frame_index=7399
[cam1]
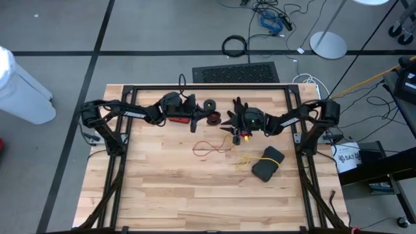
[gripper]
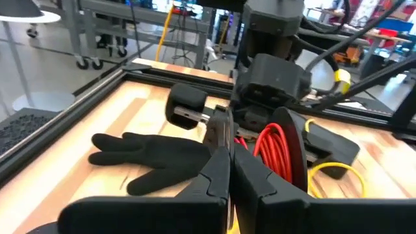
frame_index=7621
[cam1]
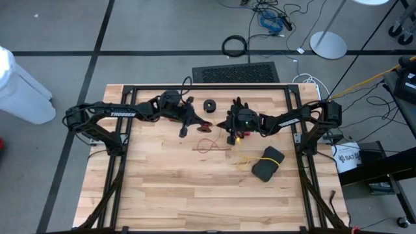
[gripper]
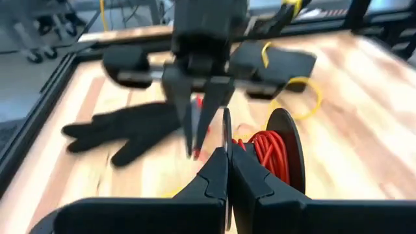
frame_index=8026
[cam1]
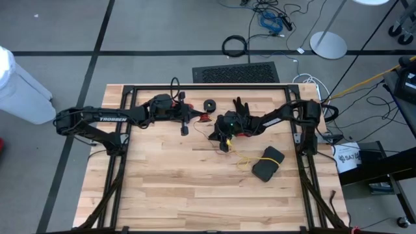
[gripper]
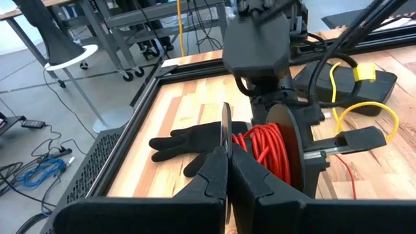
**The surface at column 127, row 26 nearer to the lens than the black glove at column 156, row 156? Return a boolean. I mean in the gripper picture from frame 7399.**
false

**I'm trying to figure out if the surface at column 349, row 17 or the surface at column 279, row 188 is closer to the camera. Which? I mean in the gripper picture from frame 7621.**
The surface at column 279, row 188 is closer.

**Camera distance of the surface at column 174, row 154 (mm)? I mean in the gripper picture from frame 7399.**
That's 319 millimeters.

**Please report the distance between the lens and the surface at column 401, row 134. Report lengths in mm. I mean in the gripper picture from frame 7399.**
538 millimeters.

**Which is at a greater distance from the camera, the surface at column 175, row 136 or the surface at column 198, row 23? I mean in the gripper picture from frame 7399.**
The surface at column 198, row 23 is deeper.

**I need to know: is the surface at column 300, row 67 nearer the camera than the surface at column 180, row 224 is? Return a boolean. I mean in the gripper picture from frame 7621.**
false

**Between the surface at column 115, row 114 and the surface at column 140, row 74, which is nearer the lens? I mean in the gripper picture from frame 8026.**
Closer: the surface at column 115, row 114

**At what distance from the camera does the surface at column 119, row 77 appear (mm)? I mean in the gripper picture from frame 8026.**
About 2730 millimeters.

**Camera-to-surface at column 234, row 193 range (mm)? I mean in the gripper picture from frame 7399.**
Looks like 87 millimeters.

